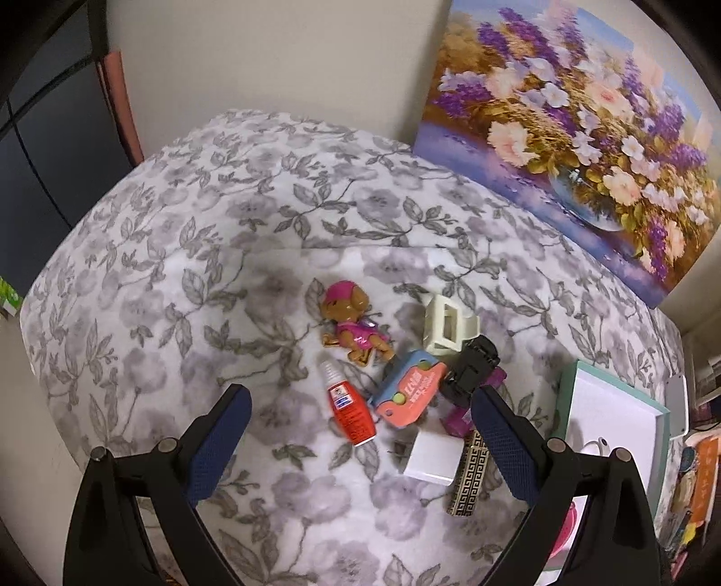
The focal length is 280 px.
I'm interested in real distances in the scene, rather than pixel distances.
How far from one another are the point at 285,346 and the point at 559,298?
34.7 cm

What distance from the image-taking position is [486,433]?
0.093 metres

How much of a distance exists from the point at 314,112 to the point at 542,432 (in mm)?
671

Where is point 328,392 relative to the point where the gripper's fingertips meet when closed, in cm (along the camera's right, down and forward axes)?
(-2.5, 3.4, 9.1)

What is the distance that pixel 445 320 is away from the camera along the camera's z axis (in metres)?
0.251

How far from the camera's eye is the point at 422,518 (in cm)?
18.4

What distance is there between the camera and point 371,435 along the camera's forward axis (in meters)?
0.200

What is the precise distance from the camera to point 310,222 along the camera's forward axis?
0.325 metres

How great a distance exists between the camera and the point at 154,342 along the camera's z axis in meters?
0.234

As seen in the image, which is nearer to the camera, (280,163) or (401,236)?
(401,236)

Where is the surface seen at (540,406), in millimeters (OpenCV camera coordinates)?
(193, 103, 237)

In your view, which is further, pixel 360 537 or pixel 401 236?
pixel 401 236

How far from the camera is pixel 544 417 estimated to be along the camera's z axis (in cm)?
23.1

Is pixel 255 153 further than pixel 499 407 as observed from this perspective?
Yes

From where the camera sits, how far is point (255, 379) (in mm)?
232

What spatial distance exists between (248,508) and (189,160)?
1.785 feet

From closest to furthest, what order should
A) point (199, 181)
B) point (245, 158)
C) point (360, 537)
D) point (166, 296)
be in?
point (360, 537)
point (166, 296)
point (199, 181)
point (245, 158)

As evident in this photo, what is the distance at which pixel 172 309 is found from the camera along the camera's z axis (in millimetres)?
254

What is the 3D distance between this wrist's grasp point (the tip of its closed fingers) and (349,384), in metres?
0.096

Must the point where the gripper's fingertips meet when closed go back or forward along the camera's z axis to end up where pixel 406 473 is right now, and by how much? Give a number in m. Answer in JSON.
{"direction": "forward", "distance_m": 0.054}

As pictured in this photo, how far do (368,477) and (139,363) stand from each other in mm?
254

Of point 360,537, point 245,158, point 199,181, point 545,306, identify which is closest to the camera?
point 360,537

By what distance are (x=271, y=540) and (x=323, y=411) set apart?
13.1cm

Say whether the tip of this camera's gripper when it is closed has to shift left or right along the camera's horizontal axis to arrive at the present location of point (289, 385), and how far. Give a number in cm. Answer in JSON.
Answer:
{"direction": "left", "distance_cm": 6.2}

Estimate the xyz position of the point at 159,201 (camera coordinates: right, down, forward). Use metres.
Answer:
(-0.323, -0.175, 0.336)

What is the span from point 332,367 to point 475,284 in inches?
7.52

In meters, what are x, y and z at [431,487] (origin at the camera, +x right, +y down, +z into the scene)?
(0.063, 0.154, 0.198)
